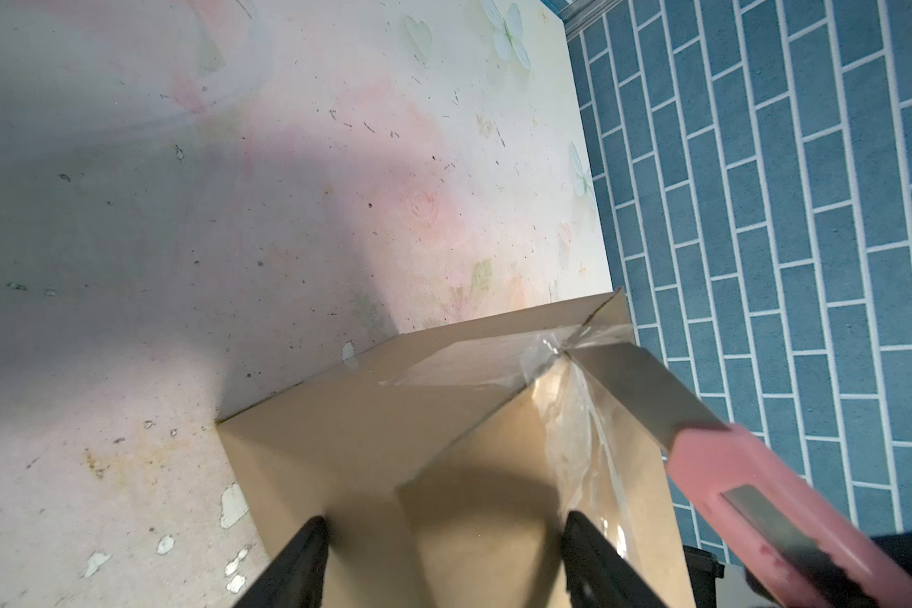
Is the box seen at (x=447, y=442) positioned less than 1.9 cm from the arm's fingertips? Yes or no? no
